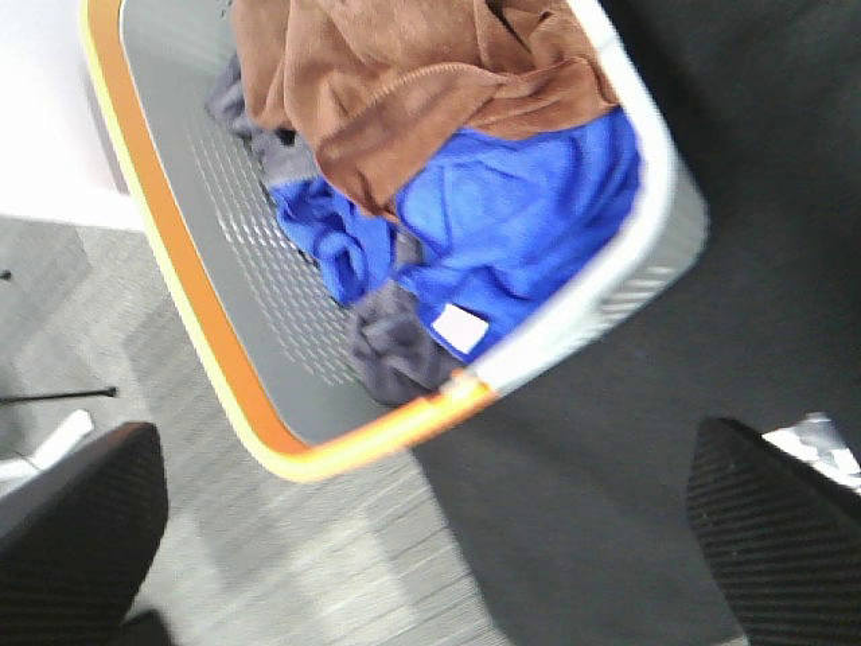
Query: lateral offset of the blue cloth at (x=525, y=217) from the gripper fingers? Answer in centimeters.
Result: 6.3 right
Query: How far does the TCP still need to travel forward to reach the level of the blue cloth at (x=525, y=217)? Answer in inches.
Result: 11.3
